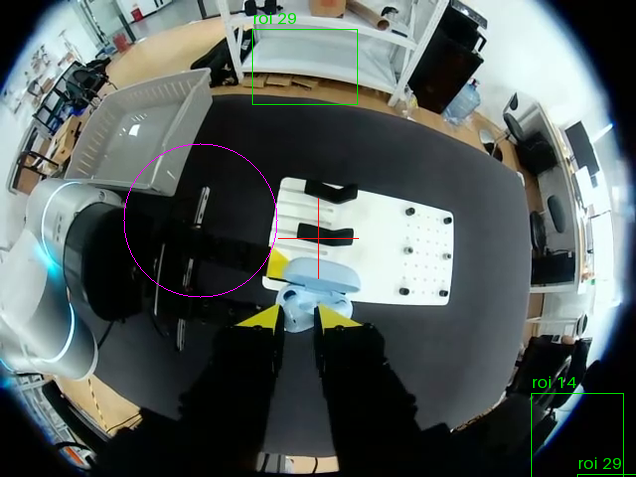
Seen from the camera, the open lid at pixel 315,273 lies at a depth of 11.9 cm.
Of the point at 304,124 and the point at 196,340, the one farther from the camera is the point at 304,124.
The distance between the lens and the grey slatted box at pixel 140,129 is 31.8 cm.
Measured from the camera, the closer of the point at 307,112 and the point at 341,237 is the point at 341,237.
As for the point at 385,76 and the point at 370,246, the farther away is the point at 385,76.
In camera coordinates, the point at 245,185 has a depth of 29.8 cm.
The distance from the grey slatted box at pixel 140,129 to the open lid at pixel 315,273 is 49.2 cm.
